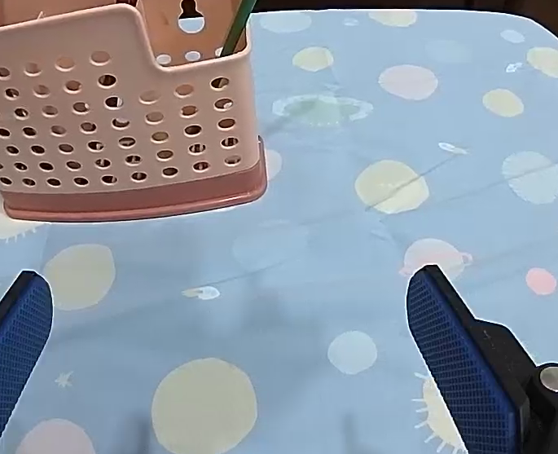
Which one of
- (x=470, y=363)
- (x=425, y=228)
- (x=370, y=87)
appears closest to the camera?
(x=470, y=363)

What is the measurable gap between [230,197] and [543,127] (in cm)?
24.1

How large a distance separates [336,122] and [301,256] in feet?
0.384

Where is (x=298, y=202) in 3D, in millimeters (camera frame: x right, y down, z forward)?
(12, -15, 316)

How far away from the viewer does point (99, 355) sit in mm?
256

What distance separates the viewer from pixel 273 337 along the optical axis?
261 millimetres

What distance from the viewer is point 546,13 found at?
664 mm

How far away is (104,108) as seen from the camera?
24.9 cm

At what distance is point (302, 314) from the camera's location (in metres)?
0.269

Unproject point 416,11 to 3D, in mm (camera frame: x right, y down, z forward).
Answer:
(140, -206, 451)

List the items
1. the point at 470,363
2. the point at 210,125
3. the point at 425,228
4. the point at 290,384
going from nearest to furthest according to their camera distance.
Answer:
the point at 470,363 < the point at 290,384 < the point at 210,125 < the point at 425,228

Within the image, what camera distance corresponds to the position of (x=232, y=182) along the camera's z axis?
1.017 ft

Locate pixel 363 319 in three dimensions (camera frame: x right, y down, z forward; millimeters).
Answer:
(45, 50, 264)

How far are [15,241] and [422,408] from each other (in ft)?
0.872

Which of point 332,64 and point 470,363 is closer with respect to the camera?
point 470,363

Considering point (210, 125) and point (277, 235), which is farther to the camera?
point (277, 235)

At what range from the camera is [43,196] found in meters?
0.303

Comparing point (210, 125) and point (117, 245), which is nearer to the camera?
point (210, 125)

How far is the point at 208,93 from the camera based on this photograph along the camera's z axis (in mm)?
254

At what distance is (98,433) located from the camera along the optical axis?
23.1 centimetres

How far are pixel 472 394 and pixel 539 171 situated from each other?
28.0 cm

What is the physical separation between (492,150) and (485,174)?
0.025 m

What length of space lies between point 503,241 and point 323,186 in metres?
0.120
